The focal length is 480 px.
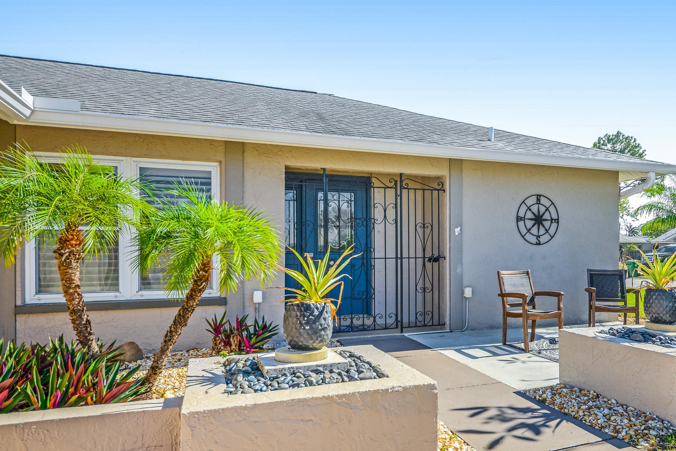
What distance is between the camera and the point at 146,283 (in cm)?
579

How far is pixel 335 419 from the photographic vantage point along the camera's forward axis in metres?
2.21

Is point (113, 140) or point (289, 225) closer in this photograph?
point (113, 140)

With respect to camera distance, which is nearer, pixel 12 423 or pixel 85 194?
pixel 12 423

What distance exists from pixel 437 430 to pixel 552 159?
532 centimetres

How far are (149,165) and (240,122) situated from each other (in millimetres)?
1107

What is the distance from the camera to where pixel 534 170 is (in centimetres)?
707

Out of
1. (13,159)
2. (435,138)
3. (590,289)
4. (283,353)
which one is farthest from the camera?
(435,138)

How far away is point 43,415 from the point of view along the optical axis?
7.88ft

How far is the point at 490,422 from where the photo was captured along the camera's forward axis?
10.2ft

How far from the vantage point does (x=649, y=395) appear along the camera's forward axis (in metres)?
2.89

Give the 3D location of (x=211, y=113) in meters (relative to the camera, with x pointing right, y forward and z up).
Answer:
(-1.42, 6.20, 1.31)

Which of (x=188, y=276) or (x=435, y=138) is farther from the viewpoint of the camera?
(x=435, y=138)

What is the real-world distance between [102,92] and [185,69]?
2753mm

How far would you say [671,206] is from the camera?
1167cm

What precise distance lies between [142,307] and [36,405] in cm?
316

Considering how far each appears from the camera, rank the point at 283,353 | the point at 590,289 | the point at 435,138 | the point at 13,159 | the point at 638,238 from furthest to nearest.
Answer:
the point at 638,238, the point at 435,138, the point at 590,289, the point at 13,159, the point at 283,353

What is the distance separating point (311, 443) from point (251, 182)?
4.31 metres

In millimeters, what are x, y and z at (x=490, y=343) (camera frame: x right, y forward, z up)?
(1969, 5779, -1507)

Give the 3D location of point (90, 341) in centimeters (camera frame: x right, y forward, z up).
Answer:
(-153, 334, -76)

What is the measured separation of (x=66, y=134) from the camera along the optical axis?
19.0 feet

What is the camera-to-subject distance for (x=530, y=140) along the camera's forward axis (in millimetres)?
8081

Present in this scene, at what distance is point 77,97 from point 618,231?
25.1ft
